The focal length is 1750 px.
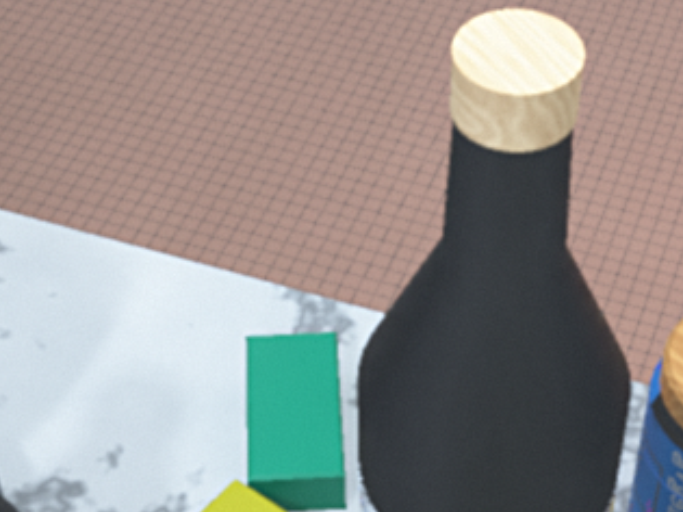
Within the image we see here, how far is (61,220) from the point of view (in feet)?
5.996

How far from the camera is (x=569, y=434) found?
45.2 centimetres

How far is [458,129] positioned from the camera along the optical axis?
1.335ft

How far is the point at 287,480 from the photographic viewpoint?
0.660m

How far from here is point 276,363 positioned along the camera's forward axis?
698 millimetres
